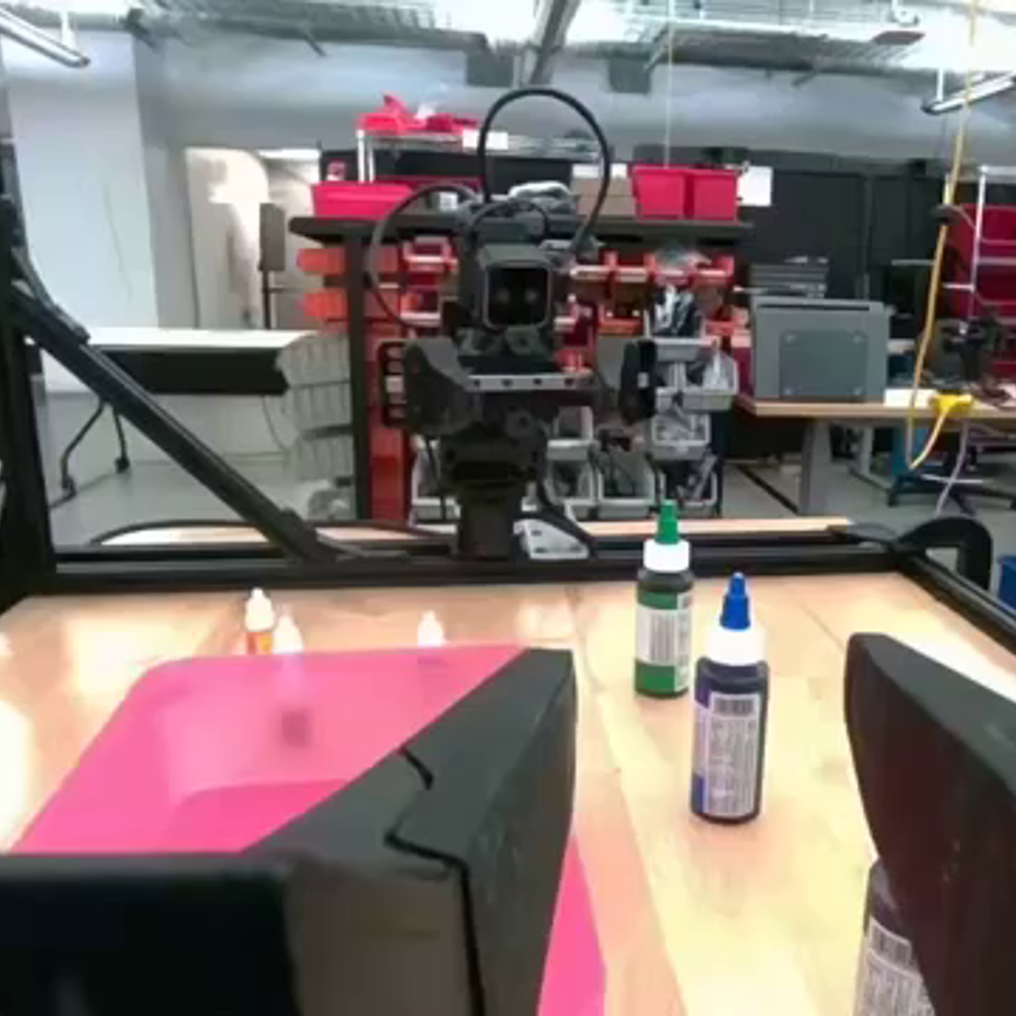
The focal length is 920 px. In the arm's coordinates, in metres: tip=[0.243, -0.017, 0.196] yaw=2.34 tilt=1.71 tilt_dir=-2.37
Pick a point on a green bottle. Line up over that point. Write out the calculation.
Green bottle: pixel (661, 594)
Where the gripper would land: below the image
Error right in the image ≈ 0.012 m
Error up in the image ≈ 0.418 m
Image right, in the arm's axes = (cos(yaw), sin(yaw)) = (cos(2.34), sin(2.34)) = (-0.696, 0.718)
Image up, in the arm's axes = (-sin(yaw), cos(yaw)) = (-0.718, -0.696)
Move = error right * image right + error up * image up = 0.012 * (-0.696, 0.718) + 0.418 * (-0.718, -0.696) = (-0.308, -0.282) m
New position = tip + move = (0.243, -0.017) + (-0.308, -0.282) = (-0.065, -0.299) m
Distance to move = sqrt((-0.308)^2 + (-0.282)^2) = 0.418 m
Lined up before the move (within 0.02 m)? 0.418 >= 0.02, so no
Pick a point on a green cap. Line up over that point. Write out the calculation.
Green cap: pixel (667, 526)
Where the gripper would land: below the image
Error right in the image ≈ 0.016 m
Error up in the image ≈ 0.434 m
Image right, in the arm's axes = (cos(yaw), sin(yaw)) = (cos(2.34), sin(2.34)) = (-0.696, 0.718)
Image up, in the arm's axes = (-sin(yaw), cos(yaw)) = (-0.718, -0.696)
Move = error right * image right + error up * image up = 0.016 * (-0.696, 0.718) + 0.434 * (-0.718, -0.696) = (-0.323, -0.291) m
New position = tip + move = (0.243, -0.017) + (-0.323, -0.291) = (-0.080, -0.308) m
Distance to move = sqrt((-0.323)^2 + (-0.291)^2) = 0.435 m
Lined up before the move (within 0.02 m)? 0.435 >= 0.02, so no
